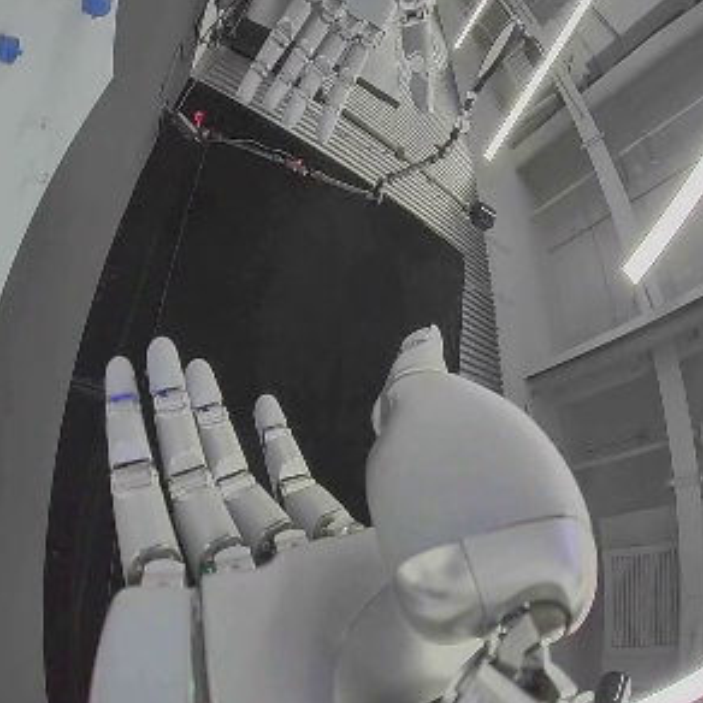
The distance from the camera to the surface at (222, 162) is thirty-six inches.
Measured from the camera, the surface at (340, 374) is forty-two inches away.
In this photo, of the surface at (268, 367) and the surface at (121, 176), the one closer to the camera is the surface at (121, 176).
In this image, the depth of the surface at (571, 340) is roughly ninety-six inches.
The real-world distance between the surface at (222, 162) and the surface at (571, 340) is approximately one hundred eleven inches.
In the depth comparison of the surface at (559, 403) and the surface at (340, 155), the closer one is the surface at (340, 155).
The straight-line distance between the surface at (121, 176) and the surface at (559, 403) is one hundred six inches.
